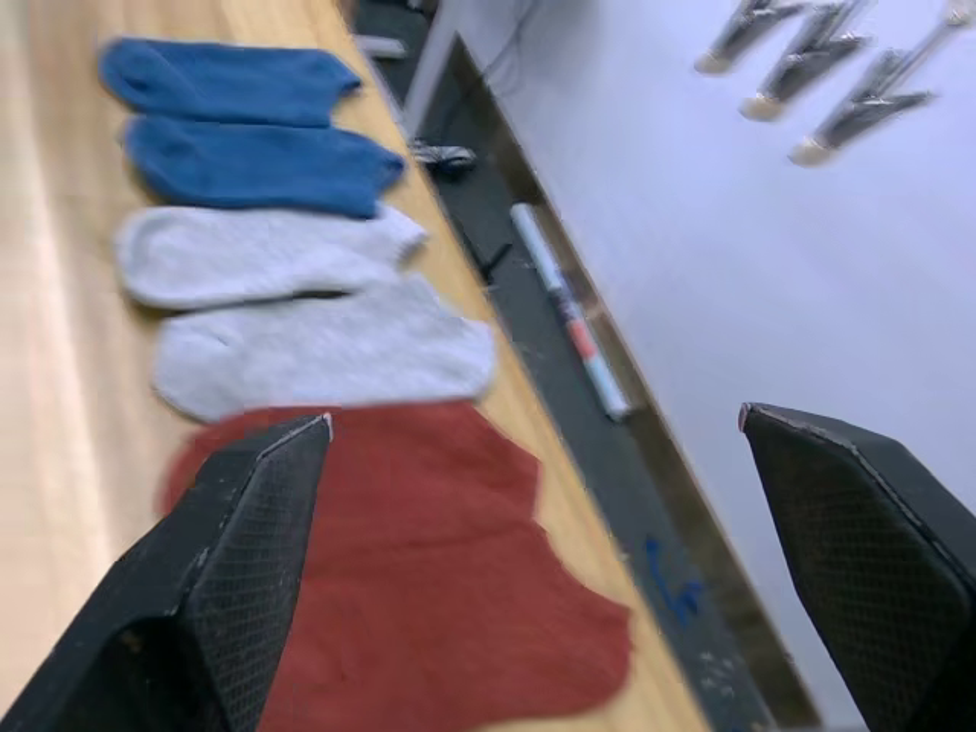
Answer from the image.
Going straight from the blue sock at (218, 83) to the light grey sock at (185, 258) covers 6.9 in.
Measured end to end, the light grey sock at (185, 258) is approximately 6.8 in.
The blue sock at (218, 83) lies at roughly 17.3 in from the camera.
